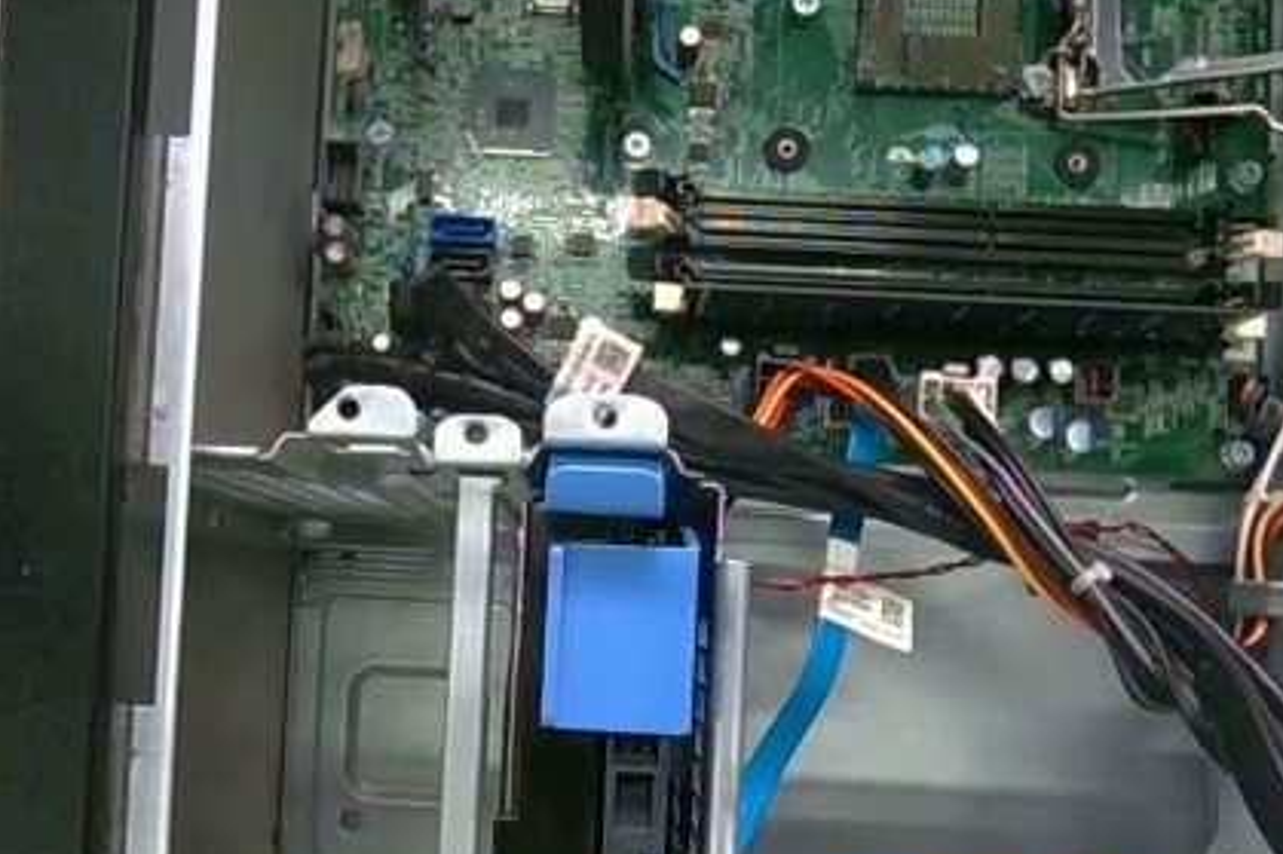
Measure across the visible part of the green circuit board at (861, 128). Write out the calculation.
Real size: about 24.5 cm
Endpoints: (331, 92), (1269, 156)
Apparent size = sqrt((1269 - 331)^2 + (156 - 92)^2) = 940 px
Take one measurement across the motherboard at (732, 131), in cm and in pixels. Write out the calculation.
Real size: about 24.6 cm
Endpoints: (328, 117), (1270, 151)
Apparent size = sqrt((1270 - 328)^2 + (151 - 117)^2) = 943 px
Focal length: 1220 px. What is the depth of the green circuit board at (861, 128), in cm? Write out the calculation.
Depth = focal length * real size / apparent size = 1220 * 24.5 / 940 = 31.8 cm
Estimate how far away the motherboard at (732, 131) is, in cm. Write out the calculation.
Depth = focal length * real size / apparent size = 1220 * 24.6 / 943 = 31.8 cm
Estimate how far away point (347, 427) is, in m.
0.171
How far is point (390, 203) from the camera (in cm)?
31.5
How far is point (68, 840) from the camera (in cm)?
15.5
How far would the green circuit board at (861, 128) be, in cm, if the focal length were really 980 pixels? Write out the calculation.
Depth = focal length * real size / apparent size = 980 * 24.5 / 940 = 25.5 cm
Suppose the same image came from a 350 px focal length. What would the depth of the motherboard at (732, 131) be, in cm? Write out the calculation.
Depth = focal length * real size / apparent size = 350 * 24.6 / 943 = 9.1 cm
